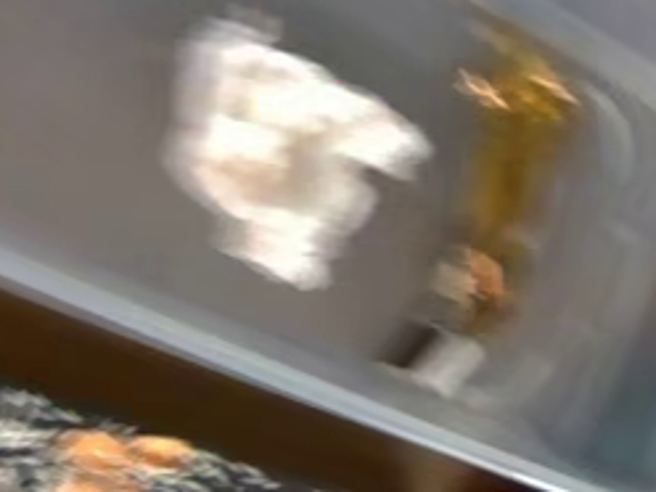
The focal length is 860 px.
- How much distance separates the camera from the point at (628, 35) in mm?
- 357 millimeters
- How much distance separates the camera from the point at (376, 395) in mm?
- 351 millimeters
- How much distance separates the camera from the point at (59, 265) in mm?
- 330 millimeters
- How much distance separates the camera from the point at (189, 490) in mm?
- 336 millimeters
